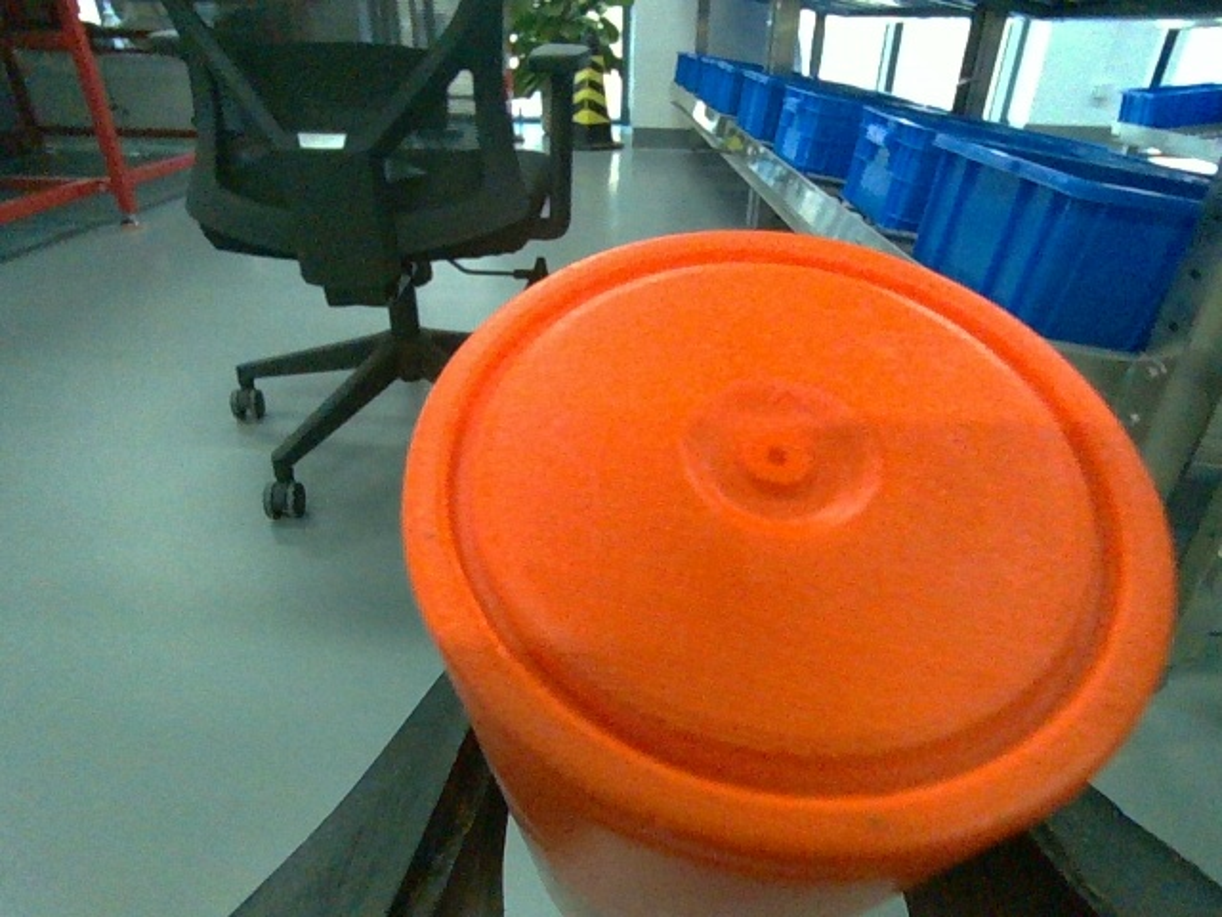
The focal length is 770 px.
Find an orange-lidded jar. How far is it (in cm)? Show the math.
Location: (783, 554)
Endpoints: (646, 241), (933, 872)
Apparent size = √((933 − 646)² + (872 − 241)²) = 693 px
Real size ≈ 5.7 cm
Distance = focal length × real size ÷ apparent size = 770 × 5.7 ÷ 693 = 6.3 cm
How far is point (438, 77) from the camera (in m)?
0.943
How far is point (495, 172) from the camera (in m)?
1.030
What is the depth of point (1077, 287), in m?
0.785
